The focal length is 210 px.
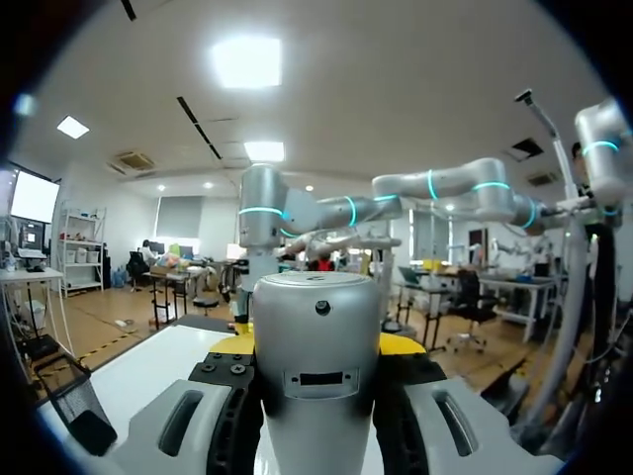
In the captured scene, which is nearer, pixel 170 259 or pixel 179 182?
pixel 170 259

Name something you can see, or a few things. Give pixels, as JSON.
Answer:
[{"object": "probe", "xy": [316, 337]}]

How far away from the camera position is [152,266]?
5.385ft

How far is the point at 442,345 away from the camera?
6.542 ft

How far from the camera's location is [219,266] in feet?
14.38

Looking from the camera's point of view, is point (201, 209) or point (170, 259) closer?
point (170, 259)

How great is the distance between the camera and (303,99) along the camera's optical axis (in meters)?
1.87

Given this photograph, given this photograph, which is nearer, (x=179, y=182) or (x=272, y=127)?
(x=272, y=127)

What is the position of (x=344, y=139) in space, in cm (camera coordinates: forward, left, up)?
(269.4, -33.0, 150.2)

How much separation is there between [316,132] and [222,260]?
3620 mm

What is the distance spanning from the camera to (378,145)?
9.221 feet

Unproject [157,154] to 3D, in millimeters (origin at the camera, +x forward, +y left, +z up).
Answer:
(2618, 2908, 1602)

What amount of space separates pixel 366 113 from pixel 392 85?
559mm

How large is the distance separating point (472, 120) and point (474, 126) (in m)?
0.14

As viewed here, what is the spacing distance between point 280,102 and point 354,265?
3898mm

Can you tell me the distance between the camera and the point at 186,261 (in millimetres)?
2107

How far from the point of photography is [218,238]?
4.61 m

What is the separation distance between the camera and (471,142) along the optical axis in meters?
2.17
